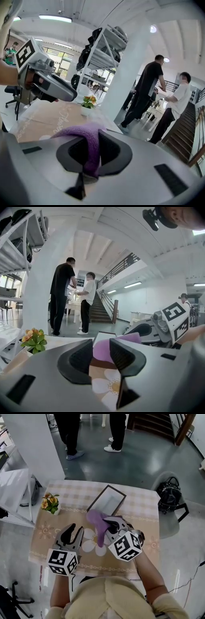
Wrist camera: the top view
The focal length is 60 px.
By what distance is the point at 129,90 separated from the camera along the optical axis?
2.858 feet

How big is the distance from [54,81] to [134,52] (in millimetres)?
983

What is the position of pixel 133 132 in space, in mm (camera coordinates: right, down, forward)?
(795, 755, 1373)

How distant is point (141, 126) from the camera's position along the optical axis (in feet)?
6.331

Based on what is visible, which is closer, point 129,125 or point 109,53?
point 109,53

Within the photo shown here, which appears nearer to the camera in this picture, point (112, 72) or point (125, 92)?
point (125, 92)

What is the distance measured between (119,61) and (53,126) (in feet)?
4.062

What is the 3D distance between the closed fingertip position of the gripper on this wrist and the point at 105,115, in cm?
44.3

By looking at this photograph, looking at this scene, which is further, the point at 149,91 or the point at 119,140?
the point at 149,91

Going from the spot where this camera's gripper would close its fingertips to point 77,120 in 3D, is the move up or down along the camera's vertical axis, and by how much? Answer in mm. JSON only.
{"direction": "down", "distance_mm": 59}

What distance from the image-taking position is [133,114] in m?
1.146

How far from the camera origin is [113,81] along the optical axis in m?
0.881

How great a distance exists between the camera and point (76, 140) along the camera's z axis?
66 mm

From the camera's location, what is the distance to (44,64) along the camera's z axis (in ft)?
0.320

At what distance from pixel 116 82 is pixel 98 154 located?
0.855 meters

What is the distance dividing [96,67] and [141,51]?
1396mm

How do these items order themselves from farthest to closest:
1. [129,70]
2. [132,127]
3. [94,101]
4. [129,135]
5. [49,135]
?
[132,127] > [129,135] > [129,70] > [94,101] > [49,135]

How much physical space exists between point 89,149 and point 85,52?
36.76 inches

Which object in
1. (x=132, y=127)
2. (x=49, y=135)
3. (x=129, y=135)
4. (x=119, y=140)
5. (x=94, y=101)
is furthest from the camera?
(x=132, y=127)

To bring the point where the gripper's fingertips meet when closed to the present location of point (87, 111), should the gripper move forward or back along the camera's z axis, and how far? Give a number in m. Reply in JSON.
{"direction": "forward", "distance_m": 0.287}

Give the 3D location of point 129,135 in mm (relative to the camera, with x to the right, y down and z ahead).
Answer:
(597, 720, 1220)

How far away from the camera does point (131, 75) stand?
2.531 ft

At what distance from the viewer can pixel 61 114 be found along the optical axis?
0.311 meters

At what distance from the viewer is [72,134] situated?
8.0 cm

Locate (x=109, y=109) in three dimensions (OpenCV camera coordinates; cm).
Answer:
(11.6, 11.5, 94.1)

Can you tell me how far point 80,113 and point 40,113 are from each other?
250 mm

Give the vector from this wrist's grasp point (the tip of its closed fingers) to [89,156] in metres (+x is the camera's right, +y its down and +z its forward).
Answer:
(-0.001, 0.040, -0.028)
